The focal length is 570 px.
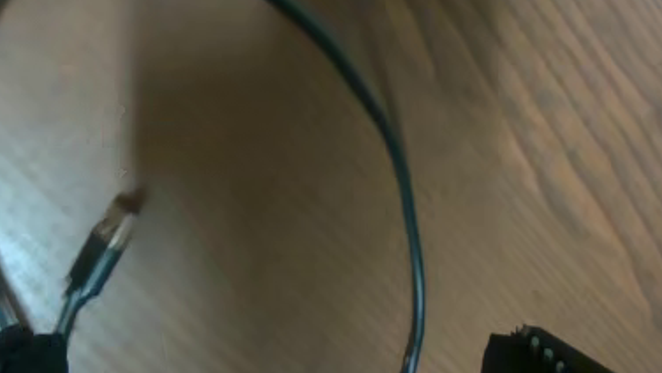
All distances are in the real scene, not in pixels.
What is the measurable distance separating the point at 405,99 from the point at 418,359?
0.345 ft

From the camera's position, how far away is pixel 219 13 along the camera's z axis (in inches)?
7.69

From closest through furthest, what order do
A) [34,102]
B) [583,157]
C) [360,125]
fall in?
1. [34,102]
2. [360,125]
3. [583,157]

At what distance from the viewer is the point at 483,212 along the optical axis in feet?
0.799

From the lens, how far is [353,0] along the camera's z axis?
21.3 cm

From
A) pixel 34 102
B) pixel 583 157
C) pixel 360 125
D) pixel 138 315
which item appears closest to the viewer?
pixel 34 102

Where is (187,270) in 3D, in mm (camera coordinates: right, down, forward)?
(-51, 30, 201)

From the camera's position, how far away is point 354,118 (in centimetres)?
21.8

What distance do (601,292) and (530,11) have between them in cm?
13.0

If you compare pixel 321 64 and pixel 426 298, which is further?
pixel 426 298

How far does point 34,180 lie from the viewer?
180 millimetres

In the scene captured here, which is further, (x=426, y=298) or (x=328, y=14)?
(x=426, y=298)

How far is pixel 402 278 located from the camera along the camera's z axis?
233 millimetres

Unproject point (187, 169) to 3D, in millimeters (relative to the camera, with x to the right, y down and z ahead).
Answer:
(-51, -6, 197)

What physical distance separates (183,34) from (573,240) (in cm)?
18.7

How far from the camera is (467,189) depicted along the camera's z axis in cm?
23.9

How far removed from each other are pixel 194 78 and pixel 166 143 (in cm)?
2.5

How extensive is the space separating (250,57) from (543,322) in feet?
0.560

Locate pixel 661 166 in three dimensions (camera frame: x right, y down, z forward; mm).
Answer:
(151, -10, 276)

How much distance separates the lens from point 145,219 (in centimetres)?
19.4

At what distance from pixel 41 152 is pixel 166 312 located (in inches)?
2.75

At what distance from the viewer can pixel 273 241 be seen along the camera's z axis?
212mm

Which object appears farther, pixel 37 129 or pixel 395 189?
pixel 395 189
